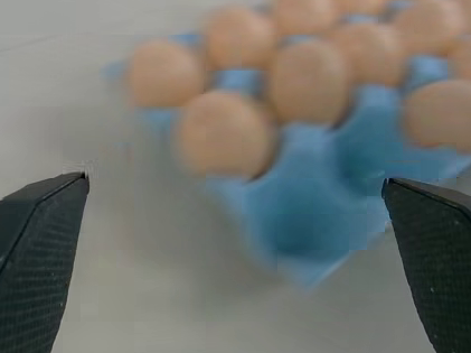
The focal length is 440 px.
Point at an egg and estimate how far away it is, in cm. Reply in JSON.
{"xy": [167, 75], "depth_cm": 20.0}
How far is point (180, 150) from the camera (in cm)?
18.4
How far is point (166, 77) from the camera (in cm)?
20.0
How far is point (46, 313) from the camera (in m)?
0.076
